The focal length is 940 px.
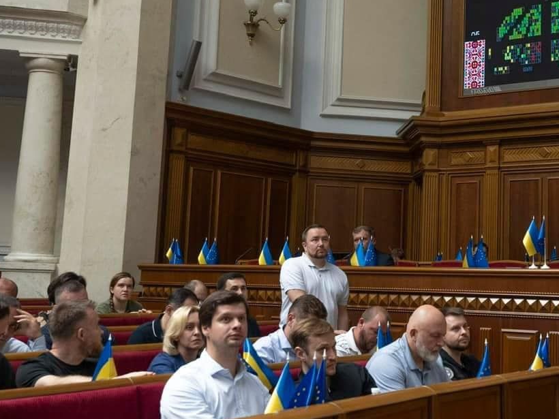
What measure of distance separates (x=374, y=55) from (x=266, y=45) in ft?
5.15

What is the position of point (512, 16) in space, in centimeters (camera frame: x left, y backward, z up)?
(-275, -1081, 230)

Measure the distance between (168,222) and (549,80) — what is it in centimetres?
452

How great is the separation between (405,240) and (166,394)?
902 centimetres

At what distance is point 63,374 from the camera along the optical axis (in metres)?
4.15

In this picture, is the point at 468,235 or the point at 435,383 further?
the point at 468,235

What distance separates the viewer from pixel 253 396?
360 cm

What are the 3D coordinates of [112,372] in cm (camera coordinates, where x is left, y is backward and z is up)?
(67, -407, -67)

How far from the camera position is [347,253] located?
1085 centimetres

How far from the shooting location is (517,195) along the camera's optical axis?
415 inches

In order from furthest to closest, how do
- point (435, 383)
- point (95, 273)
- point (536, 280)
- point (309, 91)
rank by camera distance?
point (309, 91)
point (95, 273)
point (536, 280)
point (435, 383)

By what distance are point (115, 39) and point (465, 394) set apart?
7257mm

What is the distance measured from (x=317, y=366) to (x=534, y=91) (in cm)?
785

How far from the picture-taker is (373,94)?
1222cm

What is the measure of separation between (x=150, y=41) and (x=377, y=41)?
3.50 m

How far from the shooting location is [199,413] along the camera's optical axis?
3320mm

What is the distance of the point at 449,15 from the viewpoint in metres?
11.4

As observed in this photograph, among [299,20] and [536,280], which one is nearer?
[536,280]

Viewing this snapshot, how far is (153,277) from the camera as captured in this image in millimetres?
9336

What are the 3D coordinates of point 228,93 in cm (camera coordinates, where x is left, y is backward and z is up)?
(58, -1111, 135)

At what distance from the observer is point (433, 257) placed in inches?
439

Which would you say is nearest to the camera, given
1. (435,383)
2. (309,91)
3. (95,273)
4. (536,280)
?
(435,383)
